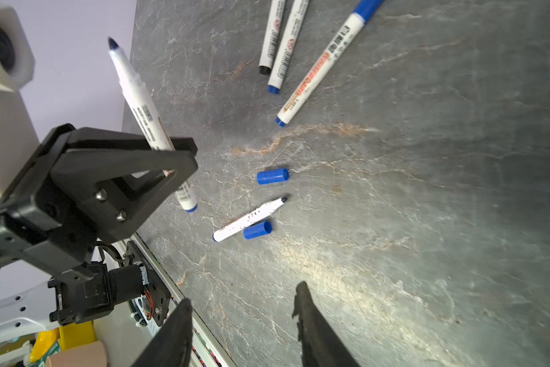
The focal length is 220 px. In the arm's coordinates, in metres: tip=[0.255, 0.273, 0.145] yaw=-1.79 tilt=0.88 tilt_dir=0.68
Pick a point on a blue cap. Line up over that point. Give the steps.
Blue cap: pixel (273, 175)
Going straight down, the gripper lands at: (347, 250)
Offset right in the image ~ -0.070 m
Offset up in the image ~ 0.064 m
Image right, in the arm's axes = (cos(yaw), sin(yaw)) = (cos(-1.79), sin(-1.79)) = (-0.217, -0.976)
Image up, in the arm's axes = (-sin(yaw), cos(yaw)) = (0.976, -0.217)
Move = offset right * image right + offset up * image up = -0.070 * (-0.217, -0.976) + 0.064 * (0.976, -0.217) = (0.078, 0.054) m
New position = tip + move = (0.255, 0.273) + (0.078, 0.054) = (0.333, 0.327) m
Length of the move = sqrt(0.078**2 + 0.054**2) = 0.095 m
Lined up before moving (within 0.02 m)? 0.095 >= 0.02, so no
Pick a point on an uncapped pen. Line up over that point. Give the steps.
Uncapped pen: pixel (138, 94)
Going straight down, the gripper lands at: (347, 250)
Offset right in the image ~ -0.063 m
Offset up in the image ~ 0.100 m
Image right, in the arm's axes = (cos(yaw), sin(yaw)) = (cos(-1.79), sin(-1.79)) = (-0.217, -0.976)
Image up, in the arm's axes = (-sin(yaw), cos(yaw)) = (0.976, -0.217)
Move = offset right * image right + offset up * image up = -0.063 * (-0.217, -0.976) + 0.100 * (0.976, -0.217) = (0.111, 0.040) m
New position = tip + move = (0.255, 0.273) + (0.111, 0.040) = (0.366, 0.313) m
Length of the move = sqrt(0.111**2 + 0.040**2) = 0.118 m
Lined up before moving (within 0.02 m)? 0.118 >= 0.02, so no
